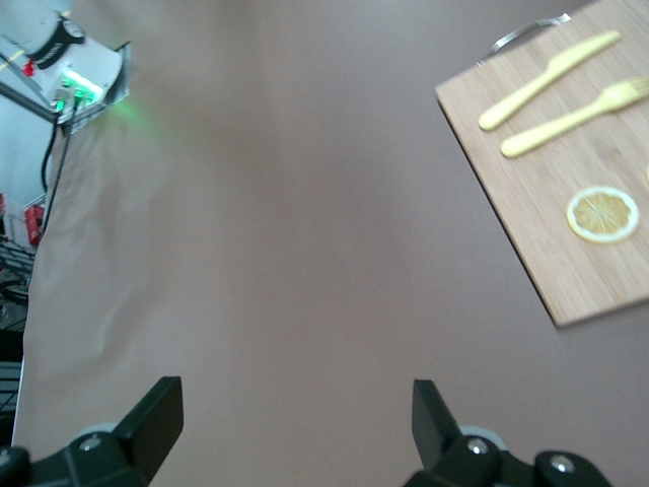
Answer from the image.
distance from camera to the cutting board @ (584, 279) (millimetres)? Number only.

377

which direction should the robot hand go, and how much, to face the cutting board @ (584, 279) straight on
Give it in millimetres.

263 right, then 2 up

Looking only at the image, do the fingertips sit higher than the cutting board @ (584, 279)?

no

